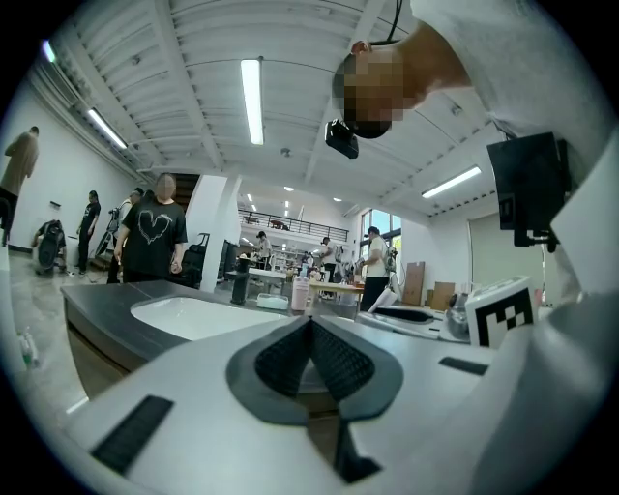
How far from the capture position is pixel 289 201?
12.640 ft

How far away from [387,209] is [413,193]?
0.65 m

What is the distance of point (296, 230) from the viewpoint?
12.711 ft

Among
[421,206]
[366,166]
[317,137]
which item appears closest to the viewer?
[317,137]

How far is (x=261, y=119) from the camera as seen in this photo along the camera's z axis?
1332 mm

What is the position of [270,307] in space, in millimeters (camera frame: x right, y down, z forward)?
(-156, 242, 534)

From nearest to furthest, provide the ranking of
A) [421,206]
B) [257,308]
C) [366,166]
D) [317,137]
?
[257,308], [317,137], [366,166], [421,206]

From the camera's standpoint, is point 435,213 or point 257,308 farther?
point 435,213

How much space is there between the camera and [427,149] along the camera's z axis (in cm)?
147.1

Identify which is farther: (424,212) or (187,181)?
(424,212)

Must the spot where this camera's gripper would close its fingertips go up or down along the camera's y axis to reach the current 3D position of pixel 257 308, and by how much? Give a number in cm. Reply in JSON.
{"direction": "down", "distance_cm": 19.7}

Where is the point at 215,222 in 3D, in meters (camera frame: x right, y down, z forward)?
(-1.632, -0.402, 2.230)

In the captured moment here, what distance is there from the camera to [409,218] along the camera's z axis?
3.04m

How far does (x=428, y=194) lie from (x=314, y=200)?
2.71m

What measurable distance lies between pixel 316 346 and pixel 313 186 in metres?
2.90

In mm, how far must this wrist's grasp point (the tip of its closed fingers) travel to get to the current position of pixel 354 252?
4014

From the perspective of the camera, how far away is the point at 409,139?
144.1 centimetres

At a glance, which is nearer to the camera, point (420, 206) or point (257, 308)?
point (257, 308)

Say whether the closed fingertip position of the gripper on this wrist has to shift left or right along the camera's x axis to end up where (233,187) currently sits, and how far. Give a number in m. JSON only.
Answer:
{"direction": "left", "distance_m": 1.395}

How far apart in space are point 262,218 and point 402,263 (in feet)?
13.52

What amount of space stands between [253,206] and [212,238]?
188.3cm

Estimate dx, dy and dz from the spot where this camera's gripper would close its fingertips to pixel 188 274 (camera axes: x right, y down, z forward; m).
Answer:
(-1.875, 0.374, 1.718)

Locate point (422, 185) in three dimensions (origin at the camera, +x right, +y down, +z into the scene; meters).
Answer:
(2.069, -1.134, 2.197)

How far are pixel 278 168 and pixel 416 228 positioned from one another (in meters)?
3.81

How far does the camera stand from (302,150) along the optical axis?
6.930 feet

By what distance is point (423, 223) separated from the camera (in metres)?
3.10

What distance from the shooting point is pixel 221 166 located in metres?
2.38
